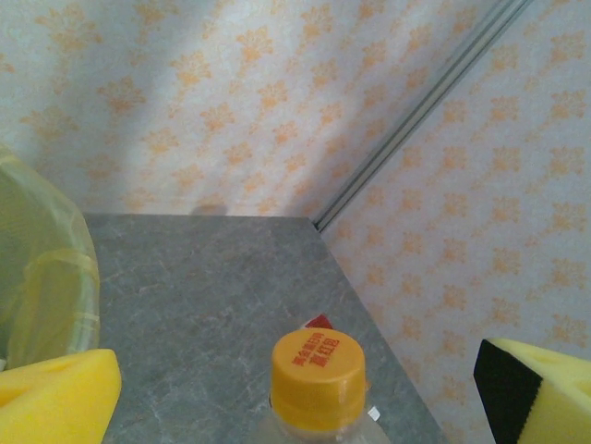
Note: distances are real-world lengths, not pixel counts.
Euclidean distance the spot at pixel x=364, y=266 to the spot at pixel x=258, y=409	46 centimetres
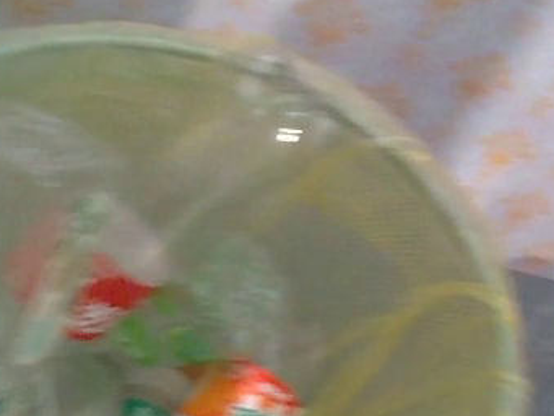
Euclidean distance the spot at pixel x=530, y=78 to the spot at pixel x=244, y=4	25 centimetres
